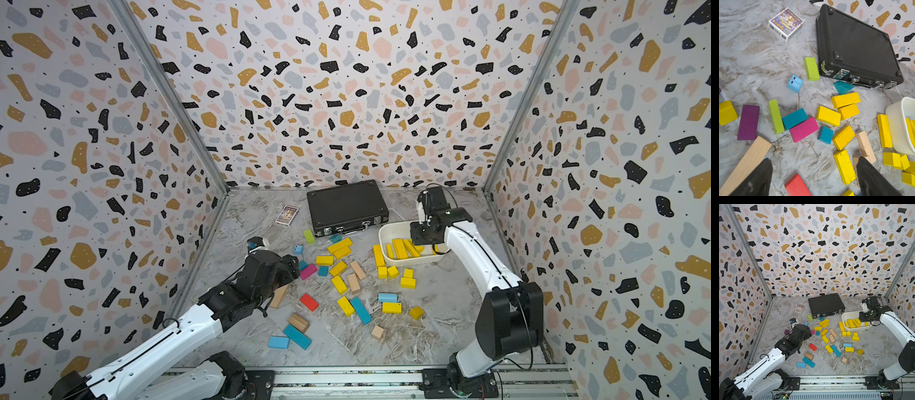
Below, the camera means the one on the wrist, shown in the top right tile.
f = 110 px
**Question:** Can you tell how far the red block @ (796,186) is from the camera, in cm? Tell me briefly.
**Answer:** It's about 20.5 cm away.

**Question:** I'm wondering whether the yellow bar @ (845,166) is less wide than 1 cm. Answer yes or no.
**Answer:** No.

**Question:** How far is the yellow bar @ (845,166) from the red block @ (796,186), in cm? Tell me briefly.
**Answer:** It comes to 11.2 cm.

